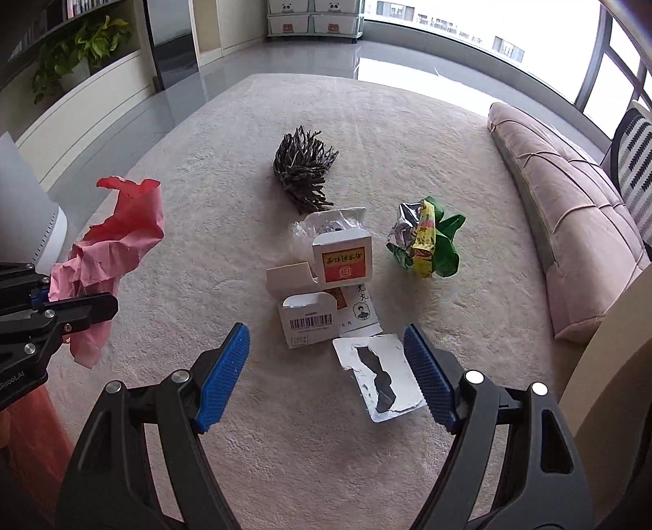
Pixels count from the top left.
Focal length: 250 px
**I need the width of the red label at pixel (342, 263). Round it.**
0.03 meters.

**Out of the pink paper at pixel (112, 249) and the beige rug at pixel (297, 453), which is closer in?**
The pink paper.

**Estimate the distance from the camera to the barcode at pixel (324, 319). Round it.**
0.21 meters.

